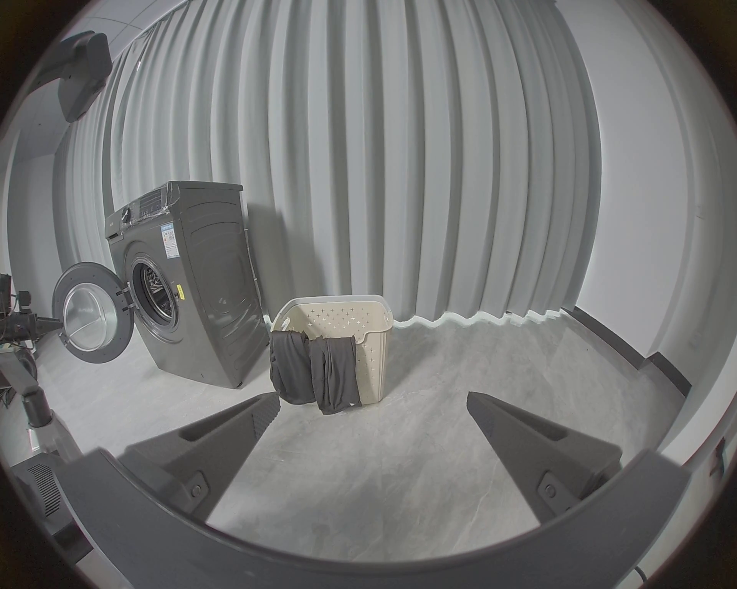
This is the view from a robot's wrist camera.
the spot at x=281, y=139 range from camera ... 777 mm
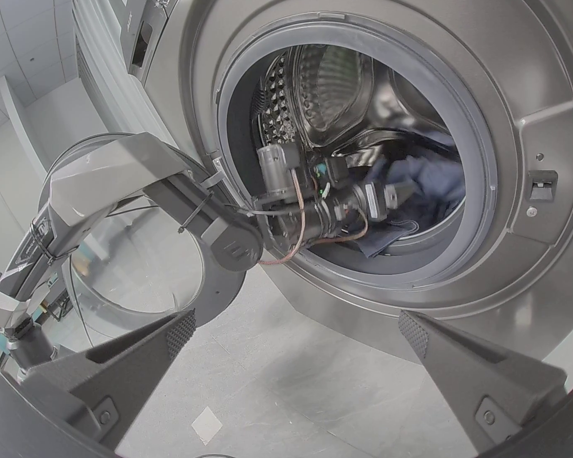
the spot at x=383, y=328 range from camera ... 361 mm
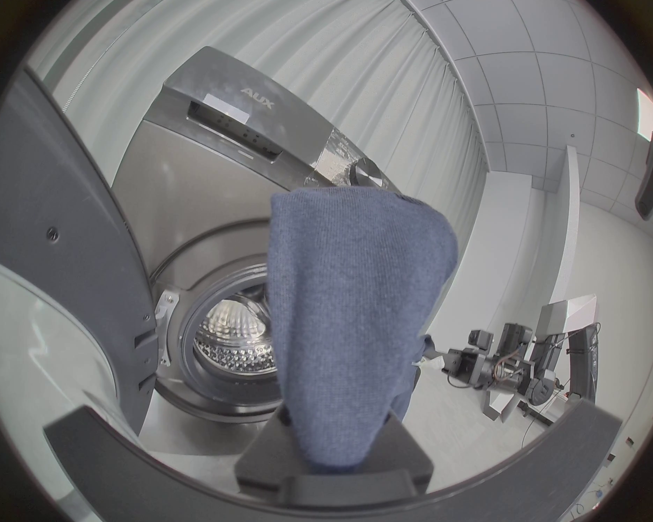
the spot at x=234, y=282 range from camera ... 225 mm
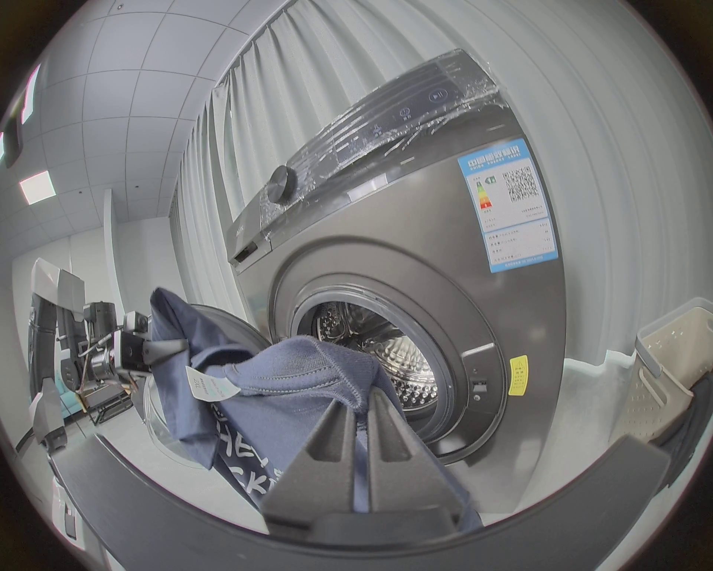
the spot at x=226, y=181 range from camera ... 1148 mm
